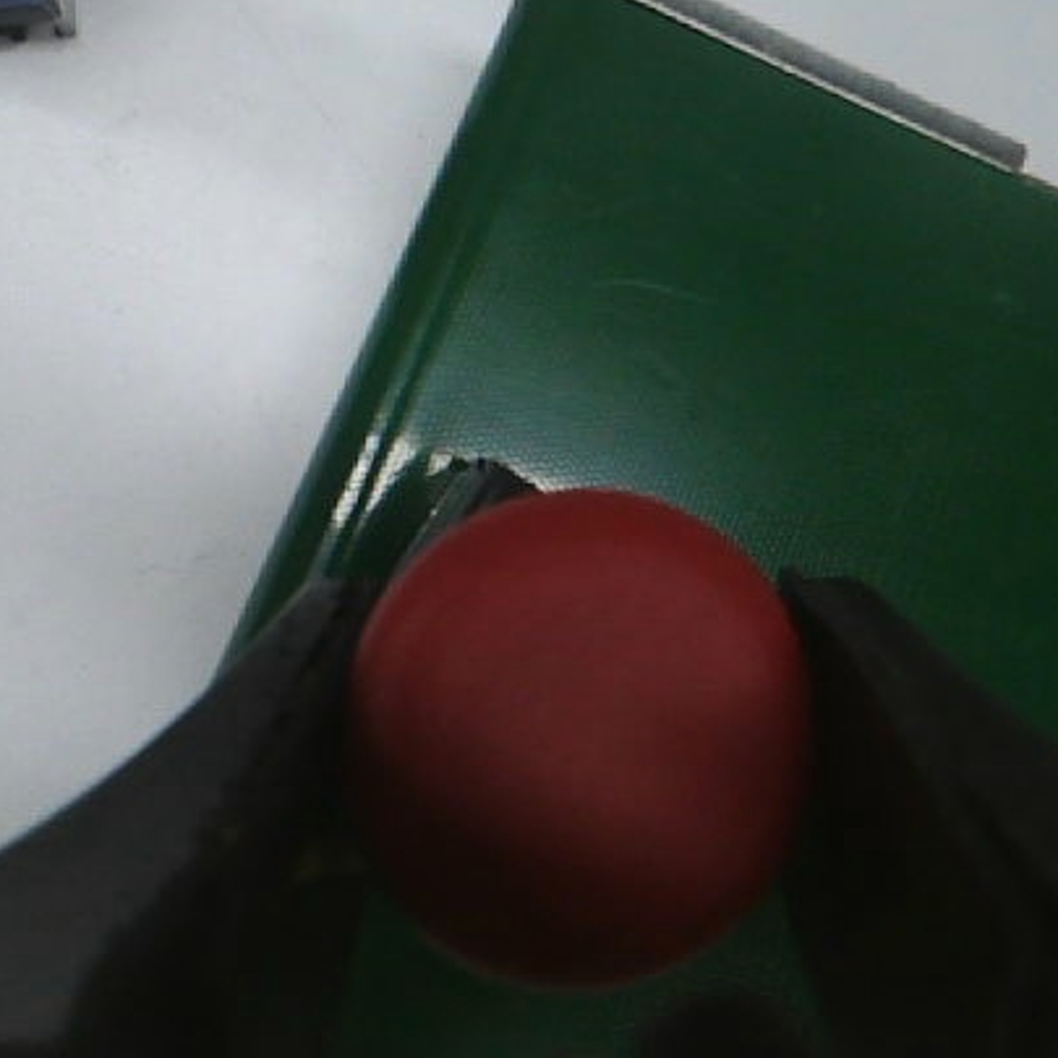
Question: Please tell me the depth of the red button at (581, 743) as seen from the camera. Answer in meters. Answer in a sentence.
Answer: Along the camera's viewing axis, the red button at (581, 743) is 0.101 meters out.

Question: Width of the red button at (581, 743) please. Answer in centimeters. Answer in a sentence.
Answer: Edge to edge, the red button at (581, 743) spans 3.8 centimeters.

